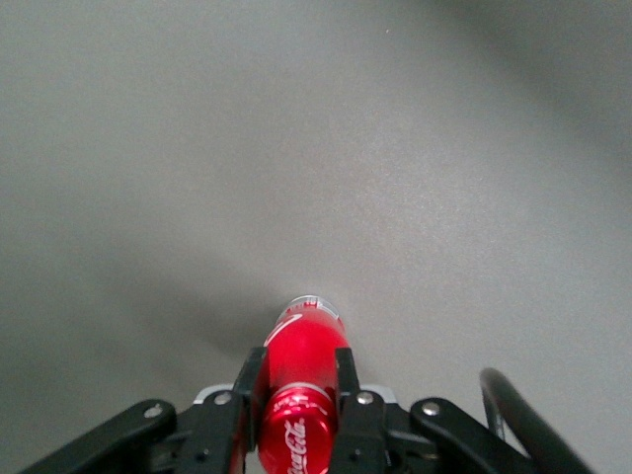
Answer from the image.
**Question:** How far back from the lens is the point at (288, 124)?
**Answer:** approx. 305 millimeters

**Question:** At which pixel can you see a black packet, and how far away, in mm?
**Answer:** This image doesn't seem to have a black packet in it.

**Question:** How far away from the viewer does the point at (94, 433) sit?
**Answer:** approx. 94 millimeters

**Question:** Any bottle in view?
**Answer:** yes

